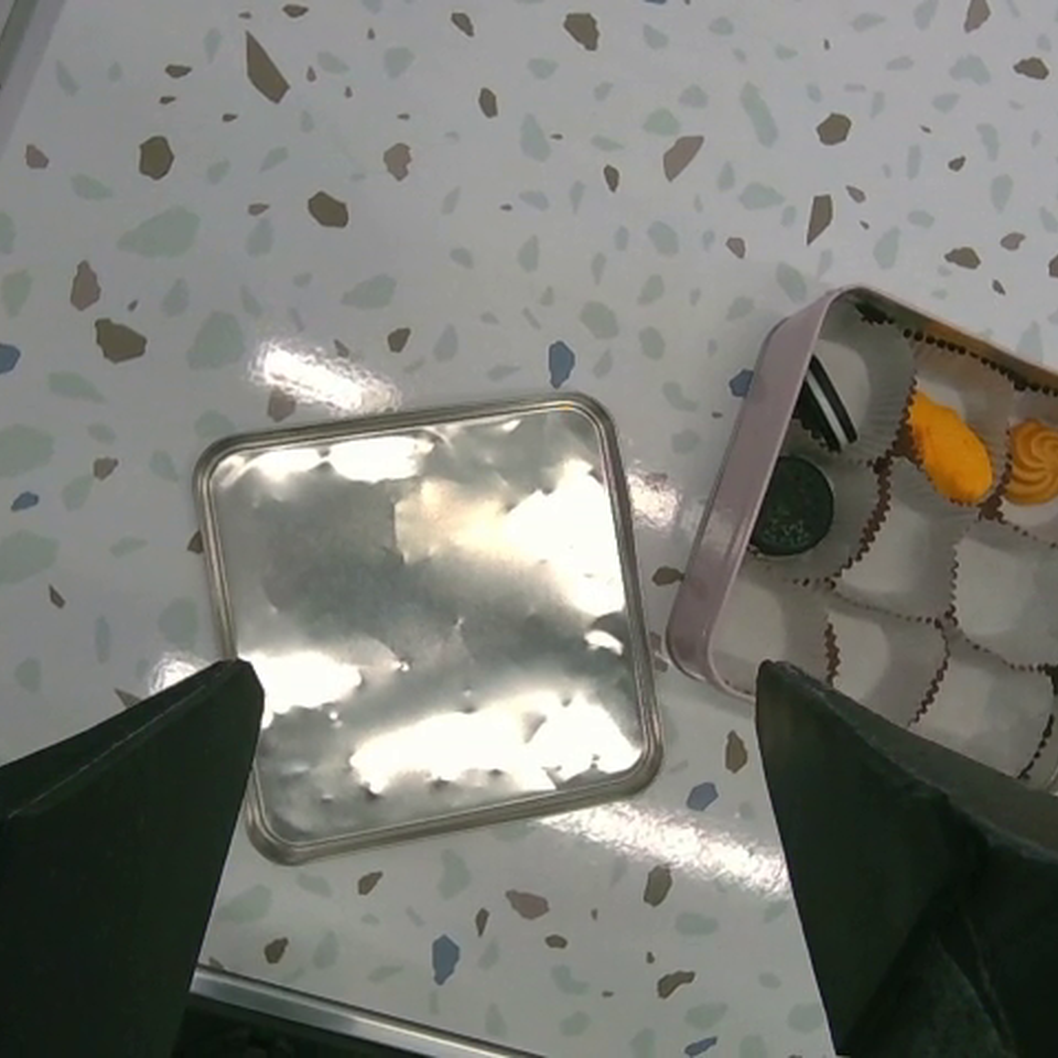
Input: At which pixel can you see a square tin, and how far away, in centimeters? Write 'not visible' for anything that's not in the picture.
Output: (713, 563), 37.5 centimeters
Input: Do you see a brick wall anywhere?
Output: nope
